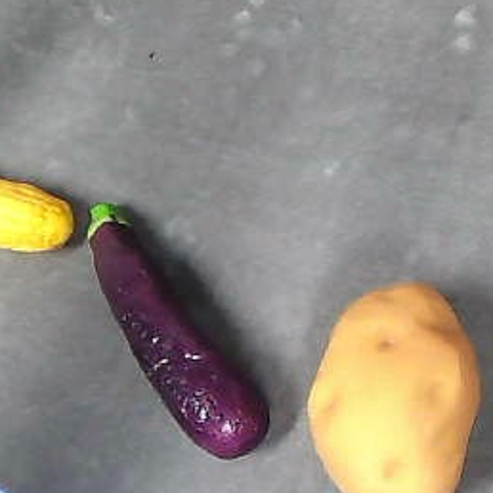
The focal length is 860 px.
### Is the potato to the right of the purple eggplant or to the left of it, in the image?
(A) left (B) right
(B) right

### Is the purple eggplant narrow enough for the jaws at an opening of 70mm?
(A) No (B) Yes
(B) Yes

